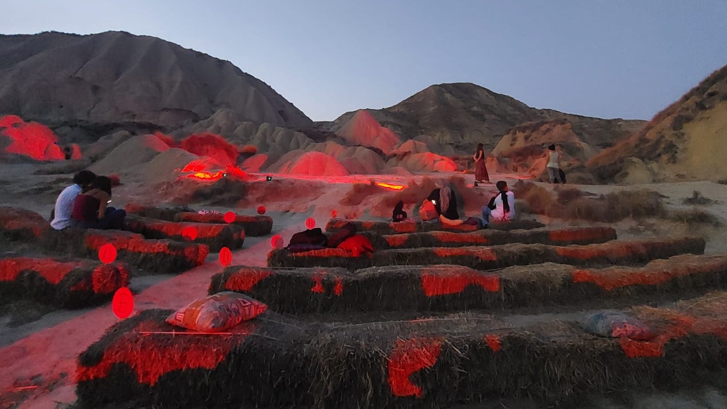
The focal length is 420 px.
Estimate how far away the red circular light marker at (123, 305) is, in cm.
443.0
